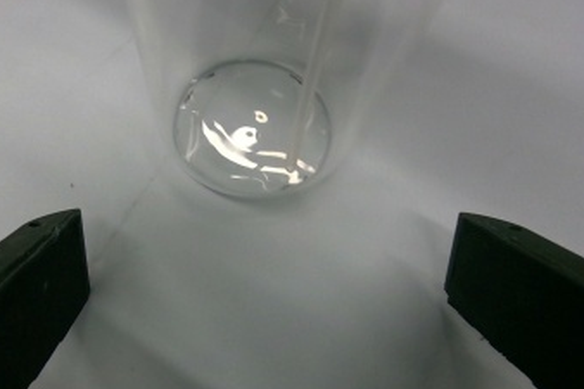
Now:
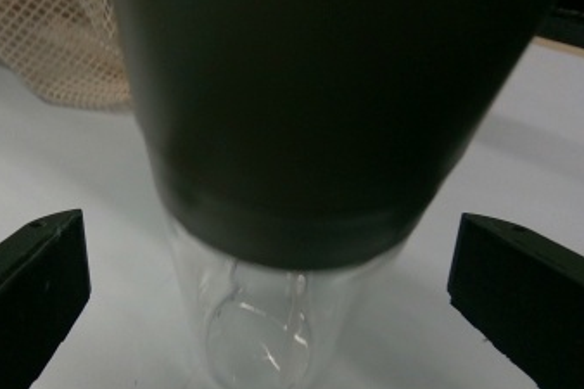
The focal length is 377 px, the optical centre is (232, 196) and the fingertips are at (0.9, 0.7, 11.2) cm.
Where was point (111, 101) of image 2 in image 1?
out of view
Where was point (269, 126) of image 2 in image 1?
out of view
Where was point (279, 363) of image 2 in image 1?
[284, 151]
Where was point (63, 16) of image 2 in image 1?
out of view
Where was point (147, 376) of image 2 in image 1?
[88, 178]
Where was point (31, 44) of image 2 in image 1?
out of view
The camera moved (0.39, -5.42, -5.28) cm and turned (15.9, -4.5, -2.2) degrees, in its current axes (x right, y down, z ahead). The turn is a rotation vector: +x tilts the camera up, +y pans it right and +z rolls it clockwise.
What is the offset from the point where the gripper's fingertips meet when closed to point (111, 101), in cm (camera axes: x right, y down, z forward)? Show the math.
Match in image 1: out of view, so can't triangulate
Depth by eye ~ 26.8 cm
Right of the camera = (x - centre x) * depth / focal length = (111 - 232) * 26.8 / 377 = -8.6 cm
Down from the camera = (y - centre y) * depth / focal length = (101 - 196) * 26.8 / 377 = -6.8 cm
Offset = (right, down, depth) - fingertips = (-8.6, -6.8, 26.8) - (0.9, 0.7, 11.2) = (-9.5, -7.5, 15.6) cm
Between the fingers? no
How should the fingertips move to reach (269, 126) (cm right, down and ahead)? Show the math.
Match in image 1: out of view, so can't triangulate
Depth by eye ~ 13.7 cm
Right of the camera = (x - centre x) * depth / focal length = (269 - 232) * 13.7 / 377 = 1.3 cm
Down from the camera = (y - centre y) * depth / focal length = (126 - 196) * 13.7 / 377 = -2.5 cm
Offset = (right, down, depth) - fingertips = (1.3, -2.5, 13.7) - (0.9, 0.7, 11.2) = (0.4, -3.2, 2.5) cm
Between the fingers? no
